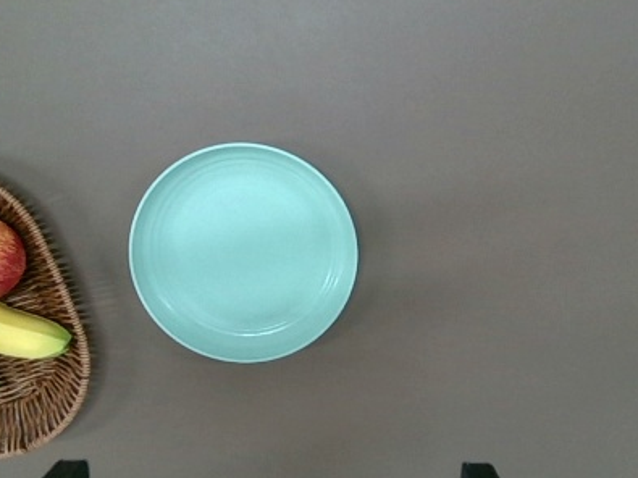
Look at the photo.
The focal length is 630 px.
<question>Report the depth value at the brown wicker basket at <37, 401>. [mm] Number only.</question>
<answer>581</answer>
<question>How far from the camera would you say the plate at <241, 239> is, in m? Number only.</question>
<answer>0.558</answer>
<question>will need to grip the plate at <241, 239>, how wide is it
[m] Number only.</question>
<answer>0.197</answer>
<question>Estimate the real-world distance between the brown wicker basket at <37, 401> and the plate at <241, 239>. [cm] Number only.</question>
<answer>24.6</answer>
